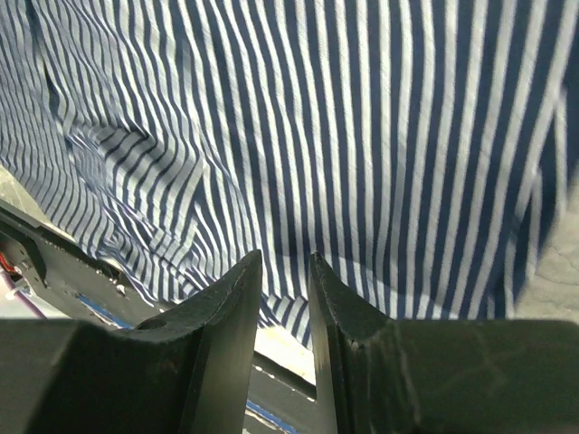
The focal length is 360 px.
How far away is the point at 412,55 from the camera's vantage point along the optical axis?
10.3 centimetres

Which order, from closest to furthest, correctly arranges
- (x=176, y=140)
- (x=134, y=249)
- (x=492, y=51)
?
1. (x=492, y=51)
2. (x=176, y=140)
3. (x=134, y=249)

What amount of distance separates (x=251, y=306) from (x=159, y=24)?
0.11 meters

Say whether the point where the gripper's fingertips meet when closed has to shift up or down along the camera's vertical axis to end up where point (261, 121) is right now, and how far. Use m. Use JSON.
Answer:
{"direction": "up", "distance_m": 0.055}

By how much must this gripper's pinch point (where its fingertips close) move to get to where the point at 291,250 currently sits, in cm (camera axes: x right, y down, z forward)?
(0.3, -0.2, 2.2)

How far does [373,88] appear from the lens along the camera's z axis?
4.44 inches

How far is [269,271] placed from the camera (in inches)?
7.25

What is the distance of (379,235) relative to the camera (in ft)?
0.47

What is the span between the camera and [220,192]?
17.2 cm

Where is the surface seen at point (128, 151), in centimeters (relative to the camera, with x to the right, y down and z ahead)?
(-8.8, -3.3, 18.5)

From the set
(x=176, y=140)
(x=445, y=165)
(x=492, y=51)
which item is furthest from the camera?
(x=176, y=140)

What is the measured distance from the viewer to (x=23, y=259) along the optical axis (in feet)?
1.15

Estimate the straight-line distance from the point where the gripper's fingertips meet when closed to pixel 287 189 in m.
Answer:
0.03

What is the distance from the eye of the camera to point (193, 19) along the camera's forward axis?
13.0 cm

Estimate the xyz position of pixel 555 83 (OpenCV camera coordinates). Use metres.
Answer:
(0.067, -0.034, 0.091)

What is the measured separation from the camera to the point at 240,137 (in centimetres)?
14.9

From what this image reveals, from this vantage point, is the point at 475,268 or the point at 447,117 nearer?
the point at 447,117

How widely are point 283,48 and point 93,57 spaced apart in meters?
0.10

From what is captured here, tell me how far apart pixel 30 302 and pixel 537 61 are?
550mm

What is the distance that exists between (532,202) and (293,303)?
12.2cm

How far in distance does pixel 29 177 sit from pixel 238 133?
20.7 cm

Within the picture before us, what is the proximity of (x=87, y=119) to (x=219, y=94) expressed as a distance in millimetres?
97

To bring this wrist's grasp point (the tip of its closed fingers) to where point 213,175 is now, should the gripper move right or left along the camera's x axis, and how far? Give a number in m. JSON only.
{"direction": "left", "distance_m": 0.034}

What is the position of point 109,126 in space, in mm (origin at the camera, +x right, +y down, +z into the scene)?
(-99, -47, 187)

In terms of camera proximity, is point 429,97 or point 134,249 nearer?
point 429,97

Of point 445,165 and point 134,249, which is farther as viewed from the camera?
point 134,249

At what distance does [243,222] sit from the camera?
0.574 feet
